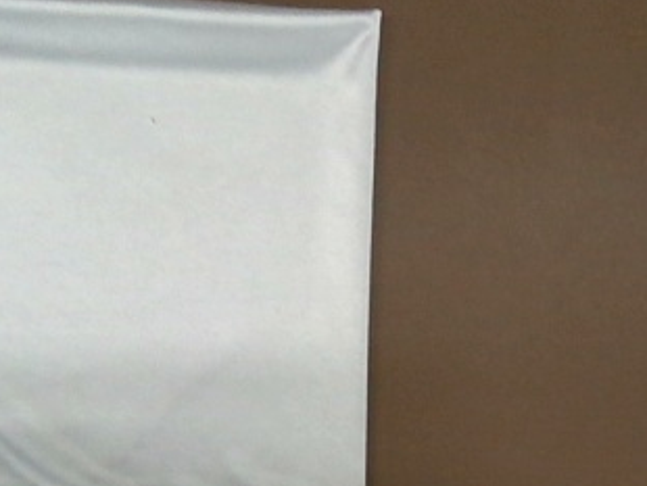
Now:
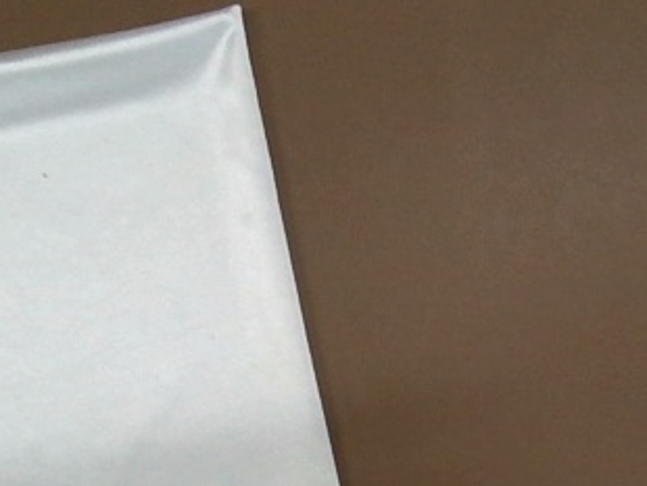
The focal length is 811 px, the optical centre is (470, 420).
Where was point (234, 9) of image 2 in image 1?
[375, 13]
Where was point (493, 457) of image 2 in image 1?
[512, 478]
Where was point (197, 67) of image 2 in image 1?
[327, 57]
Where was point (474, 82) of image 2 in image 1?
[576, 136]
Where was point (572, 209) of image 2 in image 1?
[635, 271]
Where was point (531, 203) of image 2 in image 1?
[600, 257]
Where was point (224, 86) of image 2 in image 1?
[348, 81]
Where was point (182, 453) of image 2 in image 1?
[222, 413]
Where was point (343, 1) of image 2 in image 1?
[475, 32]
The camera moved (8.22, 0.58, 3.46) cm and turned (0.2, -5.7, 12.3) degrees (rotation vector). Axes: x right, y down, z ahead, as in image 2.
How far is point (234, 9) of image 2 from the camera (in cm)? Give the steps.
Same point in image 1: (375, 13)
Lens distortion: small
Without the rotation = (375, 13) rotated by (-0.2, 5.7, -12.3) degrees = (373, 42)
Disparity in x = 373 - 234 = 139 px
Pixels from centre = 373 - 470 = -97 px
Depth = (focal length * move right - pixels from centre * move ahead) / disparity = (811 * 8.22 - (-97) * 3.46) / 139 = (6666.42 - (-335.62)) / 139 = 7002.04 / 139 = 50.4 cm
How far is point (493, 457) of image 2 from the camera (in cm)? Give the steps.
Same point in image 1: (512, 478)
Lens distortion: small
Without the rotation = (512, 478) rotated by (-0.2, 5.7, -12.3) degrees = (605, 462)
Disparity in x = 605 - 493 = 112 px
Pixels from centre = 605 - 470 = 135 px
Depth = (focal length * move right - pixels from centre * move ahead) / disparity = (811 * 8.22 - 135 * 3.46) / 112 = (6666.42 - 467.1) / 112 = 6199.32 / 112 = 55.4 cm
